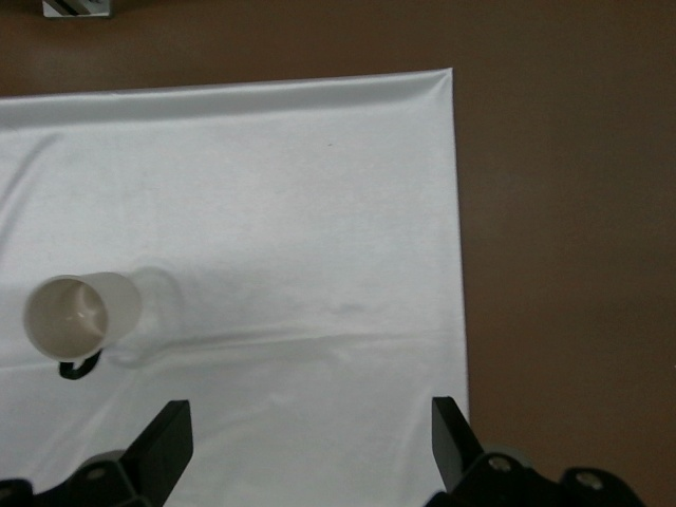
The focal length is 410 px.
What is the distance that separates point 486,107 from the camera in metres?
0.521

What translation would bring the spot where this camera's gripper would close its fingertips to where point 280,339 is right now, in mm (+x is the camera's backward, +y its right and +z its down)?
(-368, -67, 50)

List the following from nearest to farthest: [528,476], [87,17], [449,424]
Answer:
[528,476]
[449,424]
[87,17]

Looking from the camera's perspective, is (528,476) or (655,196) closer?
(528,476)

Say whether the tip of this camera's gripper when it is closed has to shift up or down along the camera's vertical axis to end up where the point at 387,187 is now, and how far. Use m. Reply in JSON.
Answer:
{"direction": "up", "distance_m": 0.146}

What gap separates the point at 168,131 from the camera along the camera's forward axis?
20.26 inches

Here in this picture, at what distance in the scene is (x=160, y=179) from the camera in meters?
0.518

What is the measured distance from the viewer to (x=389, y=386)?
1.763 feet

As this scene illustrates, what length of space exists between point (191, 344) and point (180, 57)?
36.7 cm

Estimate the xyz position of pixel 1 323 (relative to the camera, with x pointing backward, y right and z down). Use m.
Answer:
(-0.524, -0.438, 0.089)

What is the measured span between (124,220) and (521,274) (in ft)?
1.701

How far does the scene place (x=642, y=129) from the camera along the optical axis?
0.525m

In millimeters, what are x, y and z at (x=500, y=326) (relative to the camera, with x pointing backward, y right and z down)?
(-537, 211, 95)

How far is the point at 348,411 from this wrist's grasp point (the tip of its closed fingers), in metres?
0.403

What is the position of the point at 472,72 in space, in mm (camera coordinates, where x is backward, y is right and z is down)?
(-519, 169, -234)

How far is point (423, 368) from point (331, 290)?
0.519 feet

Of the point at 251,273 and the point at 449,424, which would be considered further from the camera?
the point at 251,273

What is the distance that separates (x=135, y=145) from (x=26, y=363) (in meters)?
0.319

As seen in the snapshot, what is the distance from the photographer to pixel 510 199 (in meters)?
0.528

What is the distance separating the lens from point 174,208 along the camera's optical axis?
1.707ft

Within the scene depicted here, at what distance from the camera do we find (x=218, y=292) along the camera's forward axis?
1.730ft

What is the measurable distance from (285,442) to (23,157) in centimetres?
49.7

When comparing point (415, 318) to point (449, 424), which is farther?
point (415, 318)

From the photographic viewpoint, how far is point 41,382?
530 millimetres

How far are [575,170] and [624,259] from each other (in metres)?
0.135

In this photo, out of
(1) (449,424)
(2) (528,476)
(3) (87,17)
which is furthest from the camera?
(3) (87,17)

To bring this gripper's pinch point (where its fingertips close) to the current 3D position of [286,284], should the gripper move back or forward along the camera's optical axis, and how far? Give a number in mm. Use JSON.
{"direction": "forward", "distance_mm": 365}
